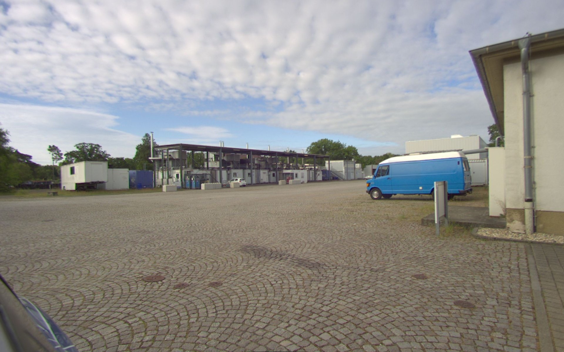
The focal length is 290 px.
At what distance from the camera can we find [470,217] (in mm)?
8420

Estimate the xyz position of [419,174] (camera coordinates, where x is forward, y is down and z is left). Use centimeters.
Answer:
(1531, -2, -743)

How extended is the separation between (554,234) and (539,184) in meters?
1.06

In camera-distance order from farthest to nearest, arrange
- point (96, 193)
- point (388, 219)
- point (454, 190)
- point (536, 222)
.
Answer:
point (96, 193) > point (454, 190) > point (388, 219) > point (536, 222)

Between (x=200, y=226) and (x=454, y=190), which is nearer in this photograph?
(x=200, y=226)

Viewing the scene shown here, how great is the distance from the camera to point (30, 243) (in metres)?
8.02

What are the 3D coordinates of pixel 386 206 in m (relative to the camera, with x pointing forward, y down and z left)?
(13.65, 1.40, -5.06)

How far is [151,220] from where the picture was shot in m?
12.7

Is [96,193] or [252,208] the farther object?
[96,193]

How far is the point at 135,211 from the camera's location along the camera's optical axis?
1665 centimetres

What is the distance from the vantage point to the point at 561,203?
6.27 metres

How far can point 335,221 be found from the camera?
10099mm

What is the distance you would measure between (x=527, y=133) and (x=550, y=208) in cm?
165

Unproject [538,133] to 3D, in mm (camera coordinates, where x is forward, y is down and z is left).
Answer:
(6484, -907, -5762)

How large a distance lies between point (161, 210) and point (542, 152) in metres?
16.5

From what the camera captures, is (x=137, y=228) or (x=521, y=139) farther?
(x=137, y=228)

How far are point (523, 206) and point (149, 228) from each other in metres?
10.9

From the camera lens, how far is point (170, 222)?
1164 cm

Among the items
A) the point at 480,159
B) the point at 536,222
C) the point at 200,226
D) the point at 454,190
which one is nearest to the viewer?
the point at 536,222

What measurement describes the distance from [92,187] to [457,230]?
1673 inches

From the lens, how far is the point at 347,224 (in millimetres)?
9211

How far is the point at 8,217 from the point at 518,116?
73.0ft

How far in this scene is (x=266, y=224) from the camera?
9.94 metres
